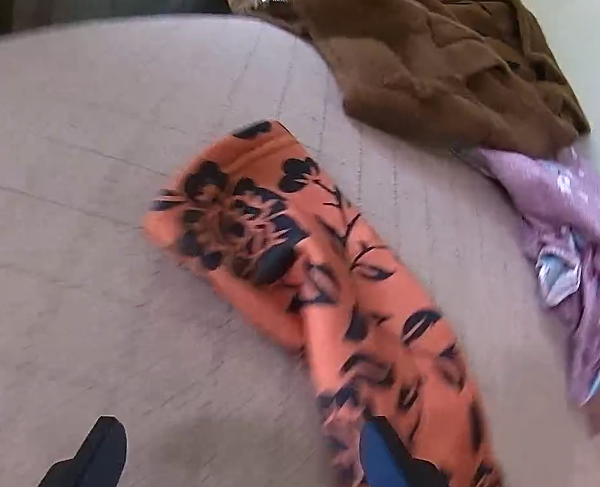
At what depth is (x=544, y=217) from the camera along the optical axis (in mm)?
321

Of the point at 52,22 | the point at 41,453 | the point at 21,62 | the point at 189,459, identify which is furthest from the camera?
the point at 52,22

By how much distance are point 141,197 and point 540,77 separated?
2.034ft

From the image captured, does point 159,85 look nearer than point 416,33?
Yes

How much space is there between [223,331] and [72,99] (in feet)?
0.415

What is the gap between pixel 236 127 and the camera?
0.199 m

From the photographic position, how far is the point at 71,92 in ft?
0.507

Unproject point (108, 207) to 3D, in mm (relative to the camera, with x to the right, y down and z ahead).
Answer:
(-70, -15, 134)

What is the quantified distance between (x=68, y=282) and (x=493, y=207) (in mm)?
357

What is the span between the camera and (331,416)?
0.455 feet

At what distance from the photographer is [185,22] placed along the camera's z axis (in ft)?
0.783

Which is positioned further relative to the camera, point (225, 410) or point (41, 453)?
point (225, 410)

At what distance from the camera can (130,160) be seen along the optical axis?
15.1cm

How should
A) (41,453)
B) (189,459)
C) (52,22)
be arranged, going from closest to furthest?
1. (41,453)
2. (189,459)
3. (52,22)

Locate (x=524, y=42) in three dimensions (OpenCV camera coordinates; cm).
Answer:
(36.9, -34.1, 50.8)

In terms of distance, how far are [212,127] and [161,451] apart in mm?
149

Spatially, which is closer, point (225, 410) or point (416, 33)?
point (225, 410)

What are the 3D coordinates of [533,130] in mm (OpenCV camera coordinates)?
(233, -121, 335)

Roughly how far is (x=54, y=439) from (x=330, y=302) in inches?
4.32

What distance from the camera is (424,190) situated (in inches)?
11.01

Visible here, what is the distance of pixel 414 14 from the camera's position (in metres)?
0.302

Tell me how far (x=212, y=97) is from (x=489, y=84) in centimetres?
26.2

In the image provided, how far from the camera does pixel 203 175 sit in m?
0.163
